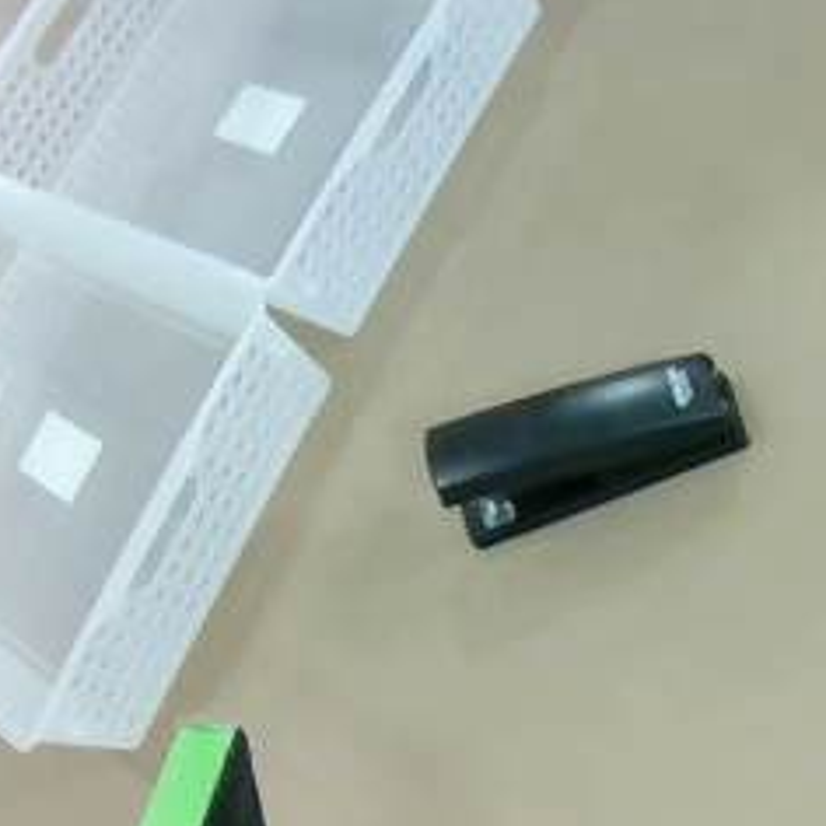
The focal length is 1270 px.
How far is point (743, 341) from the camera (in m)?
0.505
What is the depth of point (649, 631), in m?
0.473
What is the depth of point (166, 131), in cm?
68.6
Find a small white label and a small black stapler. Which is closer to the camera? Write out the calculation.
Small white label: at (264, 113), depth ~ 65.9 cm
Small black stapler: at (526, 463), depth ~ 46.4 cm
Depths: 46.4 < 65.9
Closer to the camera: small black stapler
